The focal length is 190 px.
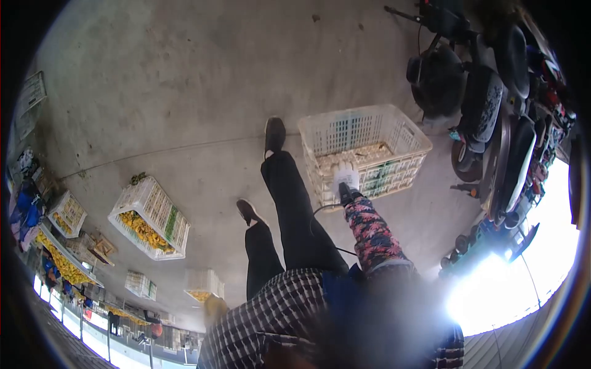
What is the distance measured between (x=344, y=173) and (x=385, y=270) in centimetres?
37.0

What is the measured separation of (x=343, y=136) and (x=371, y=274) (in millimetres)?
808

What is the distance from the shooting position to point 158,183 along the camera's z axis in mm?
942

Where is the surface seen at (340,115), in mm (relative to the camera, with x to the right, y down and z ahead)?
(214, -315, 846)

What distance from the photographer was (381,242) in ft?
1.122

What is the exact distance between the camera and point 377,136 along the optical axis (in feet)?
3.282

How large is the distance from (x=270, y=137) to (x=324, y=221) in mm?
893

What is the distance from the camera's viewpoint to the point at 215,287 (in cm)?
166.8

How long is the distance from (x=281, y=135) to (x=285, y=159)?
0.513 ft

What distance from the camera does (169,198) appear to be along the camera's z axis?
1051 mm

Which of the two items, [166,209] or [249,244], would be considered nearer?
[249,244]

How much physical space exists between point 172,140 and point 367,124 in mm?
1026

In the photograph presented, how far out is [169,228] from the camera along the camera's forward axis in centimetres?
96.9

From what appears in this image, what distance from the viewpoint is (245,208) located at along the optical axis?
3.776 ft

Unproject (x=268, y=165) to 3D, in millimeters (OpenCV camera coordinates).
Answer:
(-116, -72, 832)

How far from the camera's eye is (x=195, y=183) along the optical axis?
101.7 cm

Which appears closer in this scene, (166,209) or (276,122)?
(276,122)

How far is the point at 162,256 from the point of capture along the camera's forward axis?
3.486 feet

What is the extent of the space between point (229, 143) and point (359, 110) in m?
0.668

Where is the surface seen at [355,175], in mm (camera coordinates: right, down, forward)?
(191, -19, 584)
